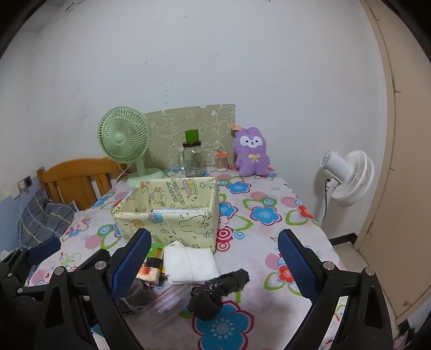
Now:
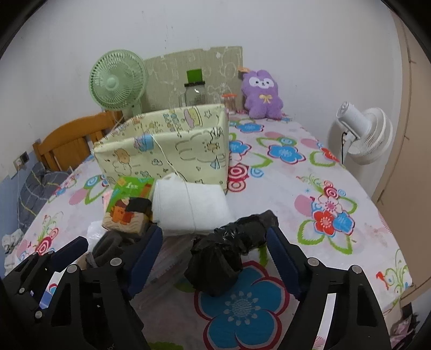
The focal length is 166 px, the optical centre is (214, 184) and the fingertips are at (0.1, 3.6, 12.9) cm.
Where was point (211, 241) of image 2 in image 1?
[202, 289]
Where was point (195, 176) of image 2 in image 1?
[192, 242]
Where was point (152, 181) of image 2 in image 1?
[162, 246]
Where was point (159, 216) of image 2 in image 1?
[169, 272]
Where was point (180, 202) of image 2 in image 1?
[183, 263]
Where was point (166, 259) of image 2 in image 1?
[174, 298]
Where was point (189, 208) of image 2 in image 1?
[189, 267]
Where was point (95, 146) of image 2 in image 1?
[115, 212]
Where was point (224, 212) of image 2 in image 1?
[212, 268]
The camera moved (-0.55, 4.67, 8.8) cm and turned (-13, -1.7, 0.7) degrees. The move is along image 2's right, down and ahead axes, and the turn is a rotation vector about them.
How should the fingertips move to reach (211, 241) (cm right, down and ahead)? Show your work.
In image 1: (202, 289)
Lens distortion: too large to triangulate
Estimated depth ≈ 12.0 cm
Right of the camera ≈ -0.2 cm
Down from the camera ≈ 4.3 cm
From the fingertips = (right, down, depth) − fingertips = (-0.2, 4.3, 12.0) − (0.1, 3.6, 12.9) = (-0.3, 0.7, -0.9) cm
If I closed now, would that point be between the fingertips? yes
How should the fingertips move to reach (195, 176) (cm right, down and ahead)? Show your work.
In image 1: (192, 242)
Lens distortion: too large to triangulate
Estimated depth ≈ 21.1 cm
Right of the camera = (x − centre x) × depth / focal length = (195 − 214) × 21.1 / 166 = -2.4 cm
Down from the camera = (y − centre y) × depth / focal length = (176 − 184) × 21.1 / 166 = -1.0 cm
From the fingertips = (right, down, depth) − fingertips = (-2.4, -1.0, 21.1) − (0.1, 3.6, 12.9) = (-2.5, -4.6, 8.2) cm
If I closed now, would that point be between the fingertips? no
